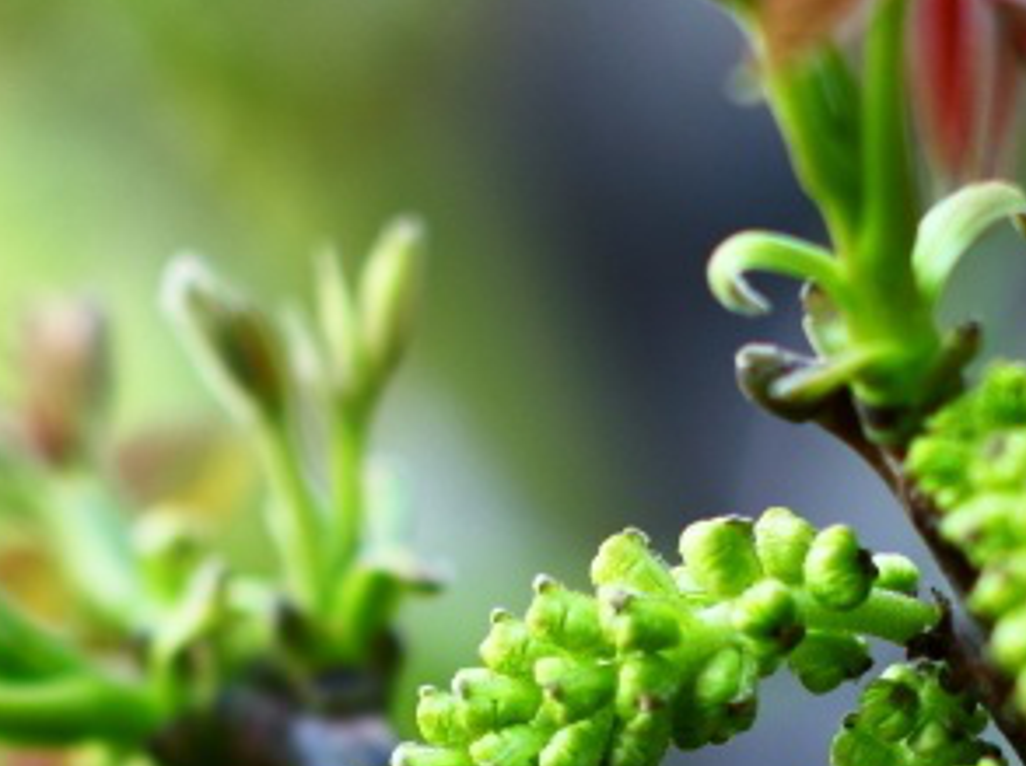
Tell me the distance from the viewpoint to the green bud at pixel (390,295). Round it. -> about 29 centimeters
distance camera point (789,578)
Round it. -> about 21 centimeters
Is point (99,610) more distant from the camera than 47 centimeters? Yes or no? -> no
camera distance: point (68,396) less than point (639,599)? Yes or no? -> no
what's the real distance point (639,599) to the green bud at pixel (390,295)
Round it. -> about 10 centimeters
